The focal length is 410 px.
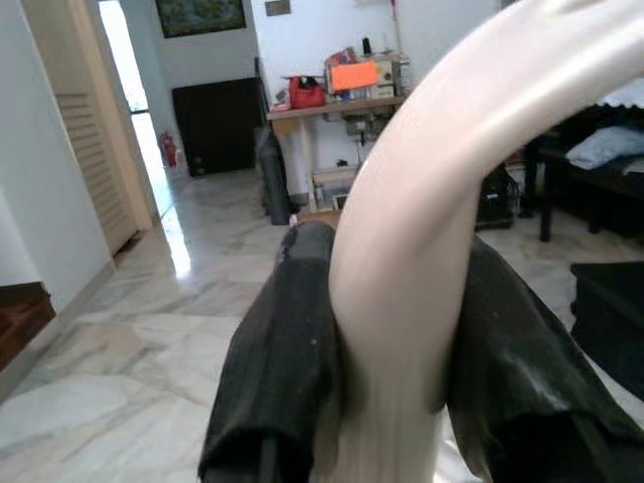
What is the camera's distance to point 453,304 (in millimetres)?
61

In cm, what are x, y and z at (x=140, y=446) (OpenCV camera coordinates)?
(-47.8, 54.4, 104.8)

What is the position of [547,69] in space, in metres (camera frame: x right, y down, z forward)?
(0.034, -0.025, 0.061)

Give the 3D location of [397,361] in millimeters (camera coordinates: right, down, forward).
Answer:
(12, 19, 63)

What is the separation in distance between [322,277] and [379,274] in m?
0.015

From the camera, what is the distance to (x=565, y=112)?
6.4cm

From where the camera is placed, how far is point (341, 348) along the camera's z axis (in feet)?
0.212

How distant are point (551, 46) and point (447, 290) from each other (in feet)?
0.131

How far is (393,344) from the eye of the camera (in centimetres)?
6.1

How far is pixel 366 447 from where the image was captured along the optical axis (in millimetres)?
74

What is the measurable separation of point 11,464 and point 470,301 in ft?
4.607

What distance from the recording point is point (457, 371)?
67 mm

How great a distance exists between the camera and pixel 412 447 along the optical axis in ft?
0.250

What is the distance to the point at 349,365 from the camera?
66 mm

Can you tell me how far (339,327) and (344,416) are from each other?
0.020 metres

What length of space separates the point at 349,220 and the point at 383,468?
5.0 cm

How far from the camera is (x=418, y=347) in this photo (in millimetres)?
62
